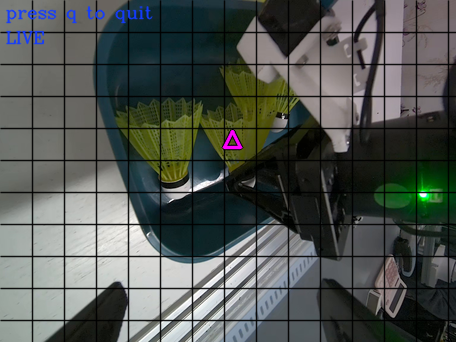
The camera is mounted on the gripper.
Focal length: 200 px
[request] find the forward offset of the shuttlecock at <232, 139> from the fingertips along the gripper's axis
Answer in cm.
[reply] 10.2 centimetres
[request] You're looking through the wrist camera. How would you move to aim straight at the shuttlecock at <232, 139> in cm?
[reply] 0.7 centimetres to the right; 3.8 centimetres up
